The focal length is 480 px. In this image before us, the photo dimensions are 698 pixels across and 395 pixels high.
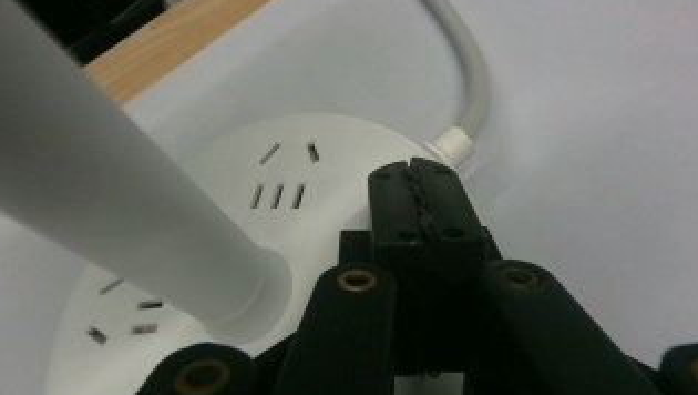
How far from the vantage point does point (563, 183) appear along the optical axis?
13.8 centimetres

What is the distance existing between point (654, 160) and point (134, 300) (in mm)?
147

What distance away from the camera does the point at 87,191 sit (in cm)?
7.0

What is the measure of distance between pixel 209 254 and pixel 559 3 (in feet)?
0.518

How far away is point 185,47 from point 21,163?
22.9cm

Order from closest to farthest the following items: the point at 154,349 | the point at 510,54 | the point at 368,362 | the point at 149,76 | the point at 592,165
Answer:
the point at 368,362 → the point at 154,349 → the point at 592,165 → the point at 510,54 → the point at 149,76

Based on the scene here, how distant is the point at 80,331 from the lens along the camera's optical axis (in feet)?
0.418

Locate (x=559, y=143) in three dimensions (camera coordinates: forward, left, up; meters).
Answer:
(0.145, -0.065, 0.017)

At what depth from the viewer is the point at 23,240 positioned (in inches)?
8.11

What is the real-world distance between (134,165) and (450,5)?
0.155 metres

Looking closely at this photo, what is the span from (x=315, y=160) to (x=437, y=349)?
69 mm

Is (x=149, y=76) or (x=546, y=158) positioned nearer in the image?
(x=546, y=158)

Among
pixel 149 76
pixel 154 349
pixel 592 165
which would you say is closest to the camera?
pixel 154 349

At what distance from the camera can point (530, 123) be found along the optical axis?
0.500ft

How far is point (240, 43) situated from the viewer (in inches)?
8.94

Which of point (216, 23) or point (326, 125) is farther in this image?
point (216, 23)

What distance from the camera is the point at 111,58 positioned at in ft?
0.971

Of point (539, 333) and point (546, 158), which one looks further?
point (546, 158)

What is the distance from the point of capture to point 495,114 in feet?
0.520

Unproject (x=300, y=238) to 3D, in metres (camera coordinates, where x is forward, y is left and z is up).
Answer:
(0.121, 0.012, -0.010)

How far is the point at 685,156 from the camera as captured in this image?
0.130 meters

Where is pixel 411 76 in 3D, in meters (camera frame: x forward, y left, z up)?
(0.180, -0.023, 0.045)

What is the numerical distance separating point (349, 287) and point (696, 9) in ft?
0.533
